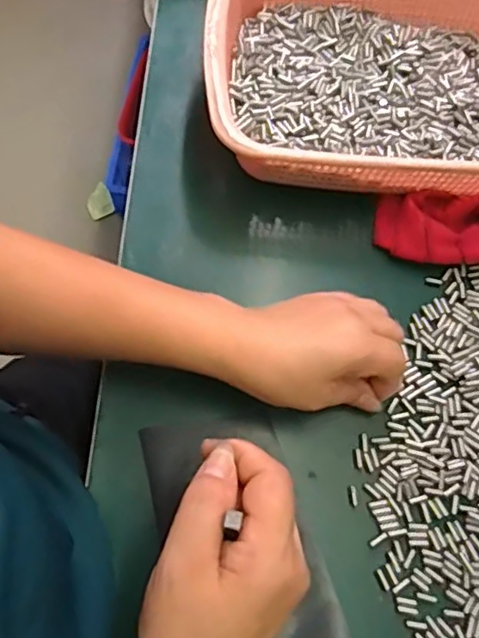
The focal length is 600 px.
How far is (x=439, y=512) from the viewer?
0.413m

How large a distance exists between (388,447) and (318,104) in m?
0.273

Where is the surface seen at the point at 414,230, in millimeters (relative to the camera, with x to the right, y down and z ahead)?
(136, -69, 468)

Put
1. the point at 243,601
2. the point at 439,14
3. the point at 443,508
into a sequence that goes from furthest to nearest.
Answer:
the point at 439,14, the point at 443,508, the point at 243,601

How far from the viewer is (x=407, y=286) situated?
18.70 inches

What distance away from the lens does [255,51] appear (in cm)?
49.7

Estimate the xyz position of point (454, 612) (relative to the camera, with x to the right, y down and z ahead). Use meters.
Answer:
(0.137, 0.188, 0.392)

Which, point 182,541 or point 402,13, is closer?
point 182,541

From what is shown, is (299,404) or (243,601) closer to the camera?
(243,601)

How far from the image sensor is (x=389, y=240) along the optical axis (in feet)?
1.565

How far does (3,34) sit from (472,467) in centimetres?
151.8

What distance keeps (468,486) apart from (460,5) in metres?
0.417

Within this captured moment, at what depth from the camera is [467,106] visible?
508 mm

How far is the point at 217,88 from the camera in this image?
0.432 metres

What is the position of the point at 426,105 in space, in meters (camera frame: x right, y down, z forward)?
(0.157, -0.180, 0.504)

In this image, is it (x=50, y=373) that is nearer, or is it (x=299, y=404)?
(x=299, y=404)

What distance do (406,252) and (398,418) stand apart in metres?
0.132

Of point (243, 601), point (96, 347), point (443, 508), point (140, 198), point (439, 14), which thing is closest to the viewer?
point (243, 601)

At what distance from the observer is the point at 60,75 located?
148.4cm

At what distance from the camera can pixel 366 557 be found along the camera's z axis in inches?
15.86

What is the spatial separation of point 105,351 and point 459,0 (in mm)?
445

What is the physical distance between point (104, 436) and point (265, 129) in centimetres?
25.9

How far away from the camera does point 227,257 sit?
476 millimetres
